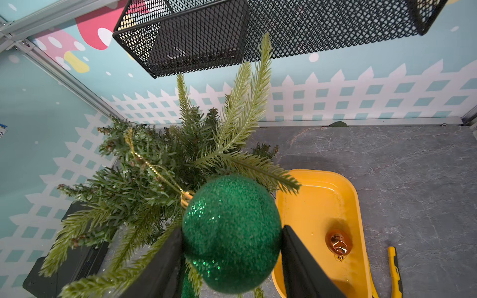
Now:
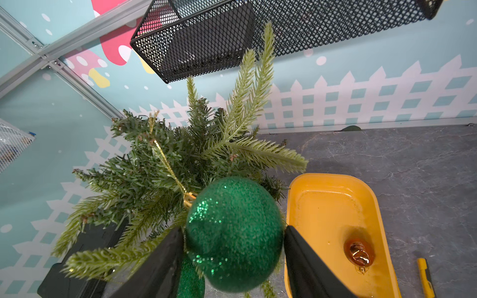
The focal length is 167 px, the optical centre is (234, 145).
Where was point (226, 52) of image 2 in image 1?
[219, 51]
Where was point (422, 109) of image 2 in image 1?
[403, 108]
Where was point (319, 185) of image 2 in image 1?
[306, 180]
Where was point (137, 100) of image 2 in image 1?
[121, 88]
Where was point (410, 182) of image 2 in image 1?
[387, 178]
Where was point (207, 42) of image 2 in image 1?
[198, 39]
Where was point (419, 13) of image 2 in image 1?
[412, 27]
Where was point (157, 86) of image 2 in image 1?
[143, 75]
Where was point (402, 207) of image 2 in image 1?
[379, 201]
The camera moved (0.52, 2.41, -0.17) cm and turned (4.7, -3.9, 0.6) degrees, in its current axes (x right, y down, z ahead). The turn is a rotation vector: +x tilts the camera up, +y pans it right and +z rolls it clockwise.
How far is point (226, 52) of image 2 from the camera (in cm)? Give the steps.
In image 1: (219, 51)
Lens distortion: small, but non-square pixels can throw off triangulation
Estimated depth ~ 24.2 cm
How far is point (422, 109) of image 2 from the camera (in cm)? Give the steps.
In image 1: (403, 108)
Lens distortion: small
With the camera's turn undone = (403, 108) rotated by (-4.7, 3.9, -0.6) degrees = (424, 118)
Parallax in y = 118 - 109 = 9 px, too small to triangulate
Estimated depth ~ 43.2 cm
